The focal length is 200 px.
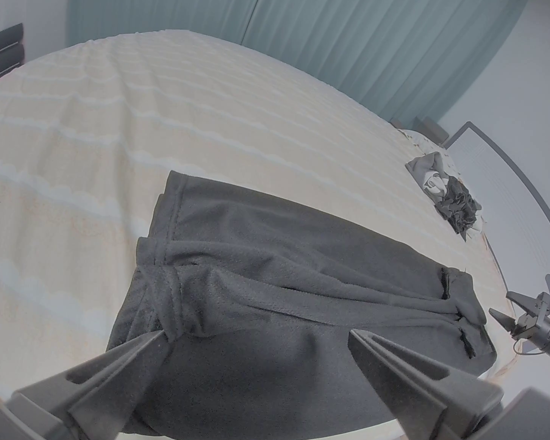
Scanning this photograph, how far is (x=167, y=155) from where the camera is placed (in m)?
0.18

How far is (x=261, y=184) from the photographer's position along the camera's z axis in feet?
0.70

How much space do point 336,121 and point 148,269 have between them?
22.84 inches

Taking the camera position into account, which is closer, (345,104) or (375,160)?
(375,160)

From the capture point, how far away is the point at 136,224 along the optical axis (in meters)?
0.13

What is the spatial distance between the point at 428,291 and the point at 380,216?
13.4cm

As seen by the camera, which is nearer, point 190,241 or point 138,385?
point 138,385

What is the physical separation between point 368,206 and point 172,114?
12.20 inches

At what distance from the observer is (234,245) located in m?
0.13

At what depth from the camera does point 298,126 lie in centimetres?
36.4

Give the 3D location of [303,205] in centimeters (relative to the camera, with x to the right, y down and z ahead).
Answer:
(3.3, -1.7, 22.4)

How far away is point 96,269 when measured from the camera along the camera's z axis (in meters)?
0.09

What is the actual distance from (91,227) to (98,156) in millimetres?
81

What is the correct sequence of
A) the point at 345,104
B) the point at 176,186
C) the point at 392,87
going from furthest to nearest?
the point at 392,87
the point at 345,104
the point at 176,186

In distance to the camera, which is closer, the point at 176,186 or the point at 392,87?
the point at 176,186

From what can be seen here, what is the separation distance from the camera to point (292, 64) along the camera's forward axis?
1.25 metres

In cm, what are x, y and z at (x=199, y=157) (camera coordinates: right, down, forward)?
(-7.9, -6.8, 19.7)

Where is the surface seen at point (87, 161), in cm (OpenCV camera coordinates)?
(-17.1, -6.0, 13.2)

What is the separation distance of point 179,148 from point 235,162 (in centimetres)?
6.3

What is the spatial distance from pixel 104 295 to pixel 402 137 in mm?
1470

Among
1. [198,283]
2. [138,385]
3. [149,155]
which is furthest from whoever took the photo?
[149,155]

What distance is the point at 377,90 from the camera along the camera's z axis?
4.354 ft

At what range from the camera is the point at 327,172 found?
0.975 feet
